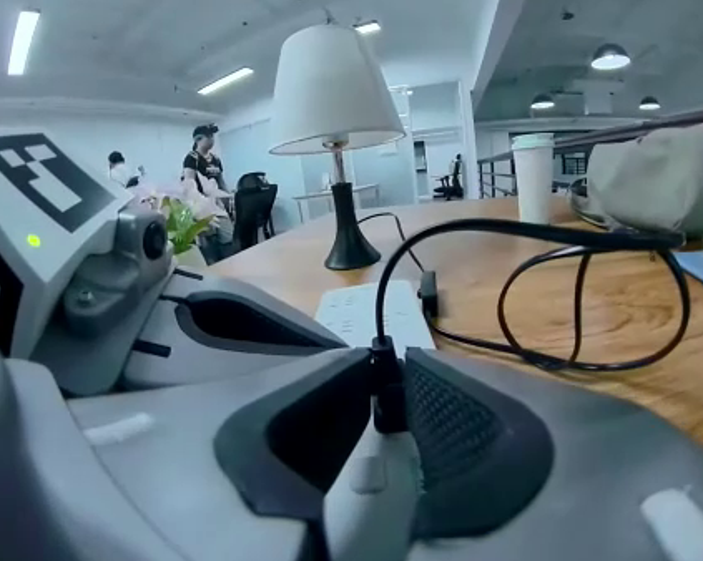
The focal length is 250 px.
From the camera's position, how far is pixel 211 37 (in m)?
2.578

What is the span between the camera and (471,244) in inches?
15.67

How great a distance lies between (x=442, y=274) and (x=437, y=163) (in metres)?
4.834

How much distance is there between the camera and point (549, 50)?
7.328 ft

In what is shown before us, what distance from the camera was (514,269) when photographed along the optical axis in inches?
11.22

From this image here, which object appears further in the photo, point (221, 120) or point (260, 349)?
point (221, 120)

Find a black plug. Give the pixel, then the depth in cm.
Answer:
(386, 407), 11.7 cm

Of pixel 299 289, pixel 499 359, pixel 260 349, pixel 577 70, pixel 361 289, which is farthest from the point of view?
pixel 577 70

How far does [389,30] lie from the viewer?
2.542 meters

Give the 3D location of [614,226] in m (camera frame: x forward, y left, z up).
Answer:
(0.299, -0.465, 0.072)

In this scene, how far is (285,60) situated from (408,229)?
16.82 inches

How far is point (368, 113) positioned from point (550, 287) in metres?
0.298

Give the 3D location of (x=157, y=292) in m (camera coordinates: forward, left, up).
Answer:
(0.110, 0.093, -0.010)

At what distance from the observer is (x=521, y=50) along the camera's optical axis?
244.1cm

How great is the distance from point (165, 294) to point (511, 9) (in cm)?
243.7

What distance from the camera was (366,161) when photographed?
370.6 centimetres

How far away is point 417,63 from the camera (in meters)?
2.766

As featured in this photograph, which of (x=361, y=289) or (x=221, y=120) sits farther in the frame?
(x=221, y=120)
